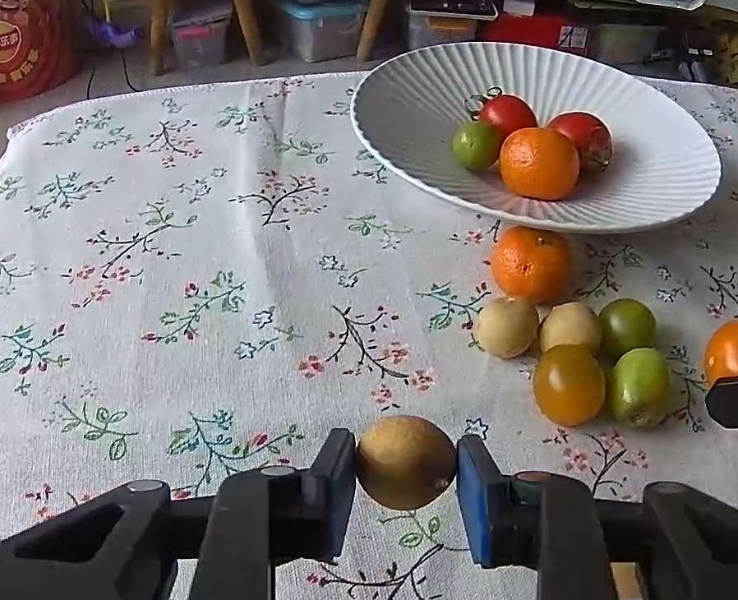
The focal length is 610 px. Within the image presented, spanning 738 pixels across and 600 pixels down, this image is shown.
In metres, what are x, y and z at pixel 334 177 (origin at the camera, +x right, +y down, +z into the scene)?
(-0.020, -0.069, 0.344)

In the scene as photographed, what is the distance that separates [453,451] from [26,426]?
0.18 meters

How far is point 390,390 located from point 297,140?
0.20 m

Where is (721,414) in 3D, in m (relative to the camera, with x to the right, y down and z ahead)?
(0.118, 0.038, 0.179)

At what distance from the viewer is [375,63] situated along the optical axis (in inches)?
48.85

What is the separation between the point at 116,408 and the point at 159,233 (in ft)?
0.36

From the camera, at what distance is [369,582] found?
184mm

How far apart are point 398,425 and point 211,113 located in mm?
317

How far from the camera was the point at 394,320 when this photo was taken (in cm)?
26.8

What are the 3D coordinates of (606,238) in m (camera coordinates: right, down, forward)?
(0.125, -0.033, 0.306)

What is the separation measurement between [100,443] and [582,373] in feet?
0.61

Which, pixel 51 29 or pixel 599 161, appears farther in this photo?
pixel 51 29

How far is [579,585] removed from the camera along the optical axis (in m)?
0.07

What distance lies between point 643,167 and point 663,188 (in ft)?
0.11

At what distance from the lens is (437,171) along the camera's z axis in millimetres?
305

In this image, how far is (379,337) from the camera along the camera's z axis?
26.2 cm

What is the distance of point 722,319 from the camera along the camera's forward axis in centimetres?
27.1

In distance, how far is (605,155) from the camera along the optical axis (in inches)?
12.57

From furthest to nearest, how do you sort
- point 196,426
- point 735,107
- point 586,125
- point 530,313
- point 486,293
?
point 735,107, point 586,125, point 486,293, point 530,313, point 196,426

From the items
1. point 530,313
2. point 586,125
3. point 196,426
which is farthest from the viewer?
point 586,125

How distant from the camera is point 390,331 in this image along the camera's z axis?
264mm

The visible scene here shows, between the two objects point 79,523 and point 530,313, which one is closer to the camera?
point 79,523

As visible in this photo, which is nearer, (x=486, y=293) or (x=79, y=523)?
(x=79, y=523)
